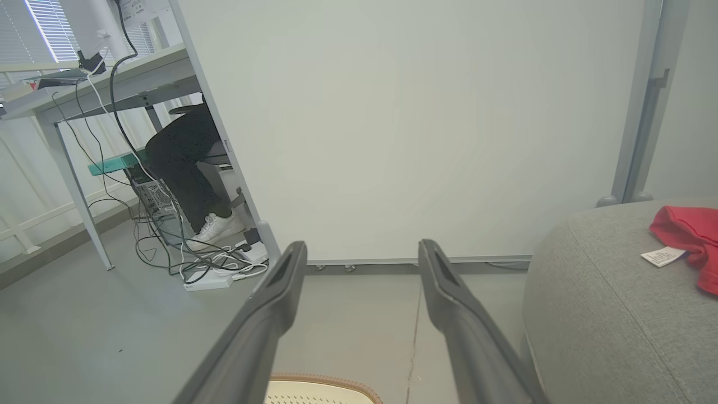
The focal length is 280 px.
Depth estimate for the spot at pixel x=239, y=296, please.
(A) 0.98 meters
(B) 0.68 meters
(A) 0.98 meters
Say the depth of the desk at x=101, y=84.
(A) 1.79 meters
(B) 0.86 meters
(B) 0.86 meters
Depth check: is the spot at pixel x=377, y=209 in front of the spot at pixel x=486, y=43 from the camera's point of view?
(A) No
(B) Yes
(A) No
Less than 0.4 meters from the camera: is that where the spot at pixel x=372, y=207 is?
(A) No
(B) Yes
(A) No
How far is the spot at pixel x=84, y=216 from me, looking through this camera?
(A) 3.30 meters
(B) 1.29 meters
(C) 2.06 meters
(D) 0.81 meters
(B) 1.29 meters
Give an estimate of the distance between the desk at x=101, y=84 and the spot at pixel x=377, y=209.
(A) 0.98 meters
(B) 0.46 meters
(A) 0.98 meters
Give me the range from the camera to the spot at pixel x=206, y=281.
(A) 1.07 meters
(B) 1.64 meters
(A) 1.07 meters
Can you tell how far the spot at pixel x=607, y=32 is from the camera?
(A) 0.10 meters
(B) 0.17 meters
(C) 0.29 meters
(D) 0.50 meters
(D) 0.50 meters
